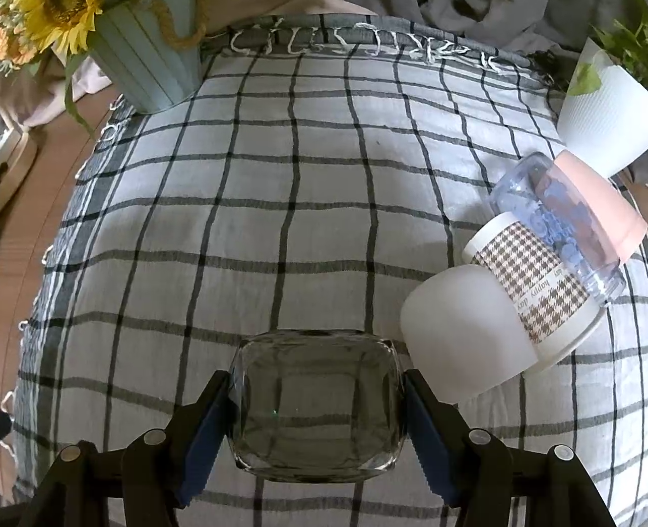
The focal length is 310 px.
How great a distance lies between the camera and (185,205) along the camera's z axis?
235mm

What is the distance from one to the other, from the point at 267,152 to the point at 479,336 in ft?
0.725

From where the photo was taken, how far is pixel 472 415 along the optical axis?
0.538 feet

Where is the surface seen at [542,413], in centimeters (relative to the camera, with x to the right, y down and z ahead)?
(15.7, 10.1, 16.1)

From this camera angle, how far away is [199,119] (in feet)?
0.942

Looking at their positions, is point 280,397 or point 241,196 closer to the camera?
point 280,397

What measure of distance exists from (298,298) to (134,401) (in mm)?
135

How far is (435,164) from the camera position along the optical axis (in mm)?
255

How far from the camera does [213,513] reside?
0.136 metres

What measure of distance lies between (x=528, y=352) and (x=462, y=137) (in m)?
0.231

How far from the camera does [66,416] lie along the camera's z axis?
15.5cm

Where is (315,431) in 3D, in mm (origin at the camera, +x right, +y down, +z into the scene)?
(-2, 53, 87)

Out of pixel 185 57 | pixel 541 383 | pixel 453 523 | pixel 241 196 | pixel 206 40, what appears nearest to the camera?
pixel 453 523

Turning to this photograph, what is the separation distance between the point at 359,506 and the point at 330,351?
122mm

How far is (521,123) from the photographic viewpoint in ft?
0.979

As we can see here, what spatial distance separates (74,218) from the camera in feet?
0.774

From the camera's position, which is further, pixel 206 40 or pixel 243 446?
pixel 206 40

